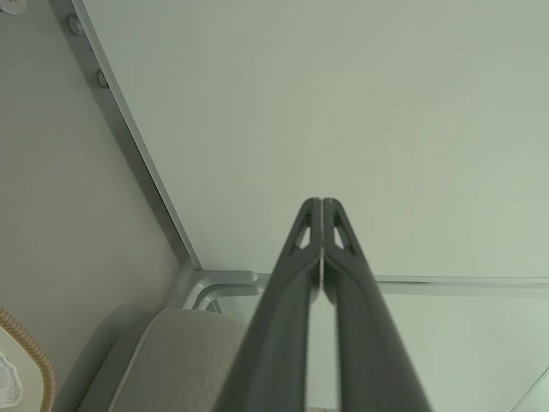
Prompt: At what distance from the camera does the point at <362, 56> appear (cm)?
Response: approximately 48.0cm

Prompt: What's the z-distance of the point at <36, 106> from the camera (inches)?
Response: approximately 21.1in

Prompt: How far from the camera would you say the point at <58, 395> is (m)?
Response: approximately 0.578m

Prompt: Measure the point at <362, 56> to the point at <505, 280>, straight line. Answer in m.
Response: approximately 0.684m

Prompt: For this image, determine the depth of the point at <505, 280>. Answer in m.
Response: approximately 0.752m

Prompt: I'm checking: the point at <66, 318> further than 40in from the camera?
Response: no

